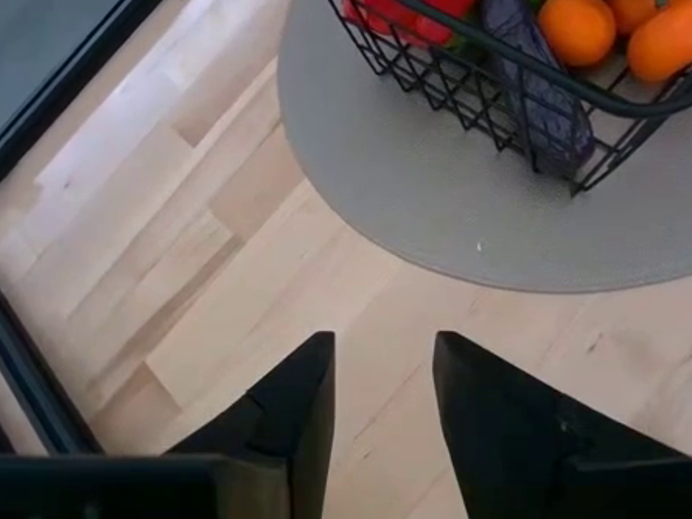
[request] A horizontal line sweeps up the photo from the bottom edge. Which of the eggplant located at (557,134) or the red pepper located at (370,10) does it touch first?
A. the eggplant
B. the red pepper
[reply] A
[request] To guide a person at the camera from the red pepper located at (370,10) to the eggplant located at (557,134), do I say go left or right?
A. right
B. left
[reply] A
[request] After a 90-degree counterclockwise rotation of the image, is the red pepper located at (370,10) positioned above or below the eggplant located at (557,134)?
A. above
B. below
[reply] B
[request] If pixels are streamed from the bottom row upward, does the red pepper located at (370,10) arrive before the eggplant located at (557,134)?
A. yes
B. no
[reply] B
